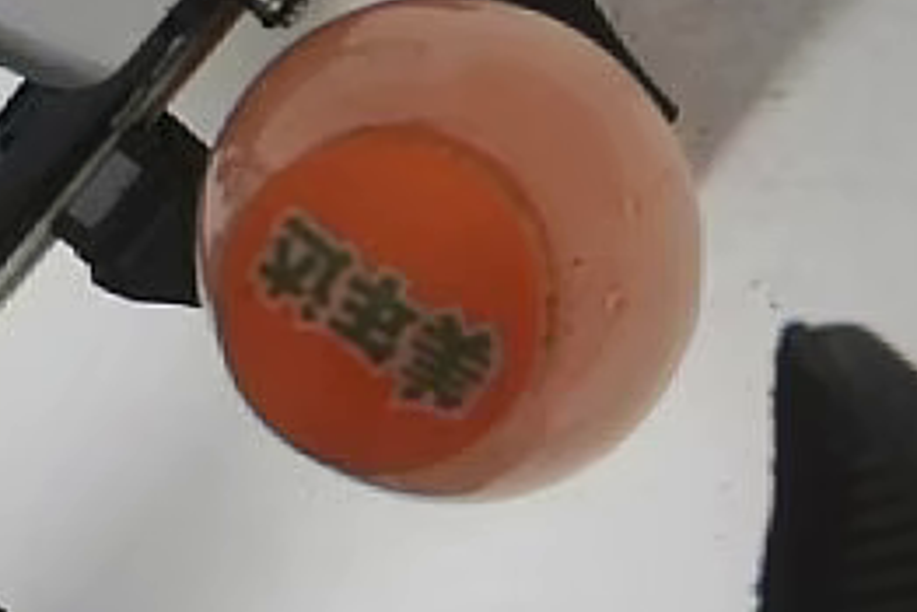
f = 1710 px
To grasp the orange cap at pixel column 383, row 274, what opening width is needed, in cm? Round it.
The true width of the orange cap at pixel column 383, row 274 is 3 cm.

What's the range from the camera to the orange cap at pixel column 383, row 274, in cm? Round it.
The z-distance from the camera to the orange cap at pixel column 383, row 274 is 14 cm.

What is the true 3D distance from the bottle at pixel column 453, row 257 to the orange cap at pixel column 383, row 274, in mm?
From the bottle at pixel column 453, row 257 to the orange cap at pixel column 383, row 274 it is 6 mm.

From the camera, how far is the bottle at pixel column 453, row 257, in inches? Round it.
The depth of the bottle at pixel column 453, row 257 is 6 in.

